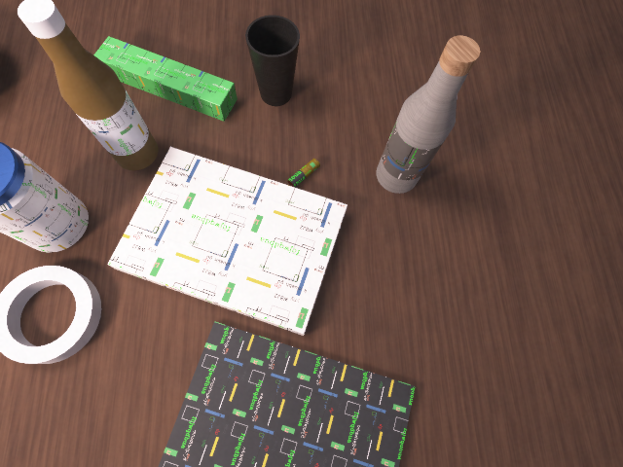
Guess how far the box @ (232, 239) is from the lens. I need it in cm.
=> Around 49.3 cm
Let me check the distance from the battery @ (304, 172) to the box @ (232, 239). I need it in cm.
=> Around 13.6 cm
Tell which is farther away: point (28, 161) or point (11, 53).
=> Point (11, 53)
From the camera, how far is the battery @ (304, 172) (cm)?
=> Around 54.2 cm
